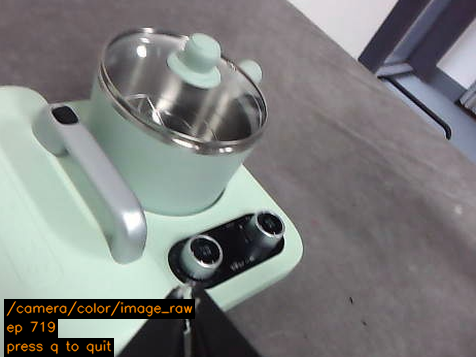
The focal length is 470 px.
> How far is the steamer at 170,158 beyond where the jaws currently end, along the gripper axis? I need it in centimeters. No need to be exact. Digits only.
25
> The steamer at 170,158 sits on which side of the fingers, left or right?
left
